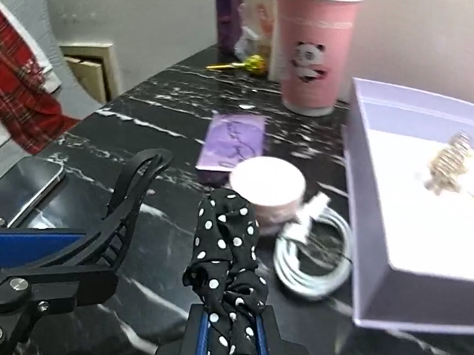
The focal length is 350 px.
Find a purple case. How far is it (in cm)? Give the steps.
Pixel: (233, 139)
Edge pixels: (203, 145), (262, 151)
Span in pixels = sqrt((262 - 203)^2 + (151 - 145)^2) = 59 px
Physical span ≈ 5.1 cm
Depth = focal length * physical span / span in pixels = 350 * 5.1 / 59 = 30.3 cm
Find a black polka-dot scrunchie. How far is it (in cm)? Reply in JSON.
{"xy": [221, 274], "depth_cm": 11.5}
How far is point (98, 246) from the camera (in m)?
0.142
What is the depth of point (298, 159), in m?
0.301
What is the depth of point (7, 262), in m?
0.132
